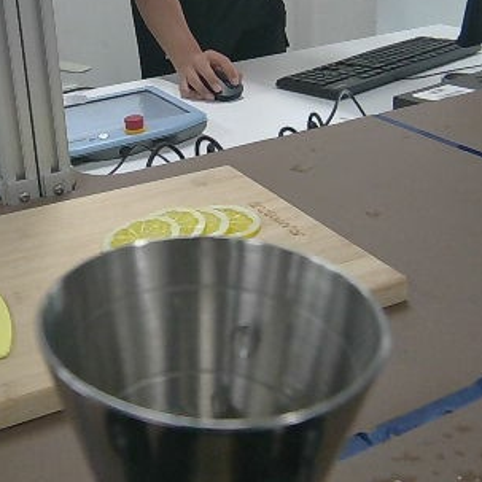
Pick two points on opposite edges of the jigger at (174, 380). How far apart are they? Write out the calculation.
Physical size ≈ 4.1 cm
Edges: (56, 380), (371, 380)
Size in pixels = 371 - 56 = 315 px
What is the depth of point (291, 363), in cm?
12.9
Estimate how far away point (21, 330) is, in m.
0.449
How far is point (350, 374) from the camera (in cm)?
11.6
